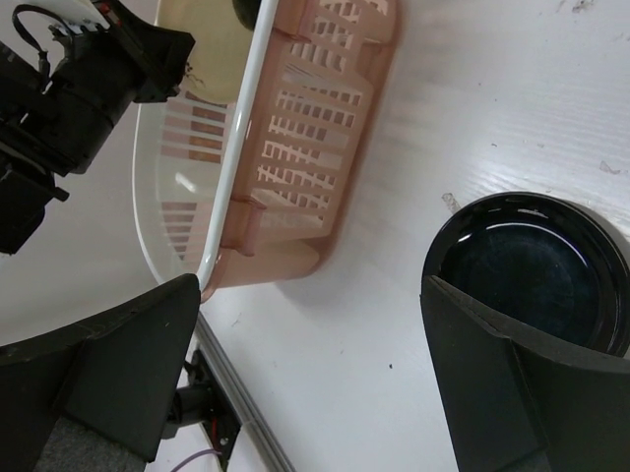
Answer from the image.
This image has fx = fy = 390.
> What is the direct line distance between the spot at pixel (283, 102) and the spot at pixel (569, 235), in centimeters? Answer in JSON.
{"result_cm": 23.6}
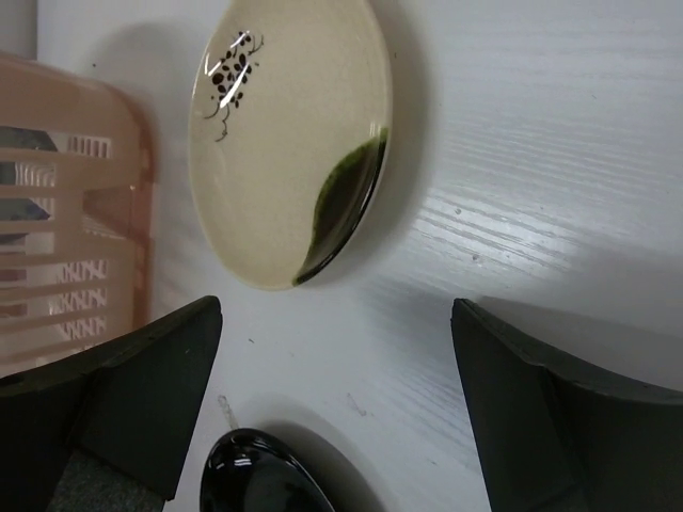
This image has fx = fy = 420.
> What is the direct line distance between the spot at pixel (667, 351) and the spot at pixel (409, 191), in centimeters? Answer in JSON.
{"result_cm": 9.8}
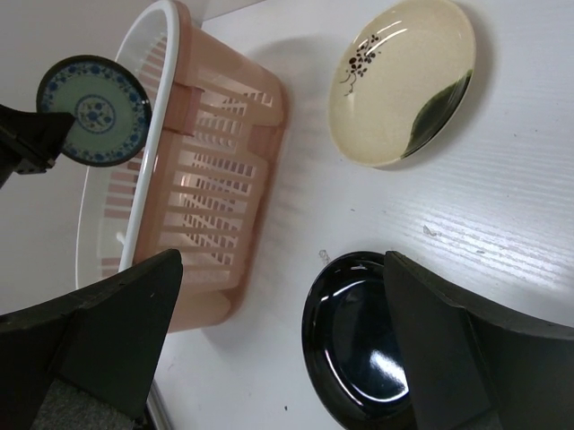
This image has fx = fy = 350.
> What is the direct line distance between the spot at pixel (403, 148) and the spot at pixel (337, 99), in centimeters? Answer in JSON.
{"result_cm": 10.3}
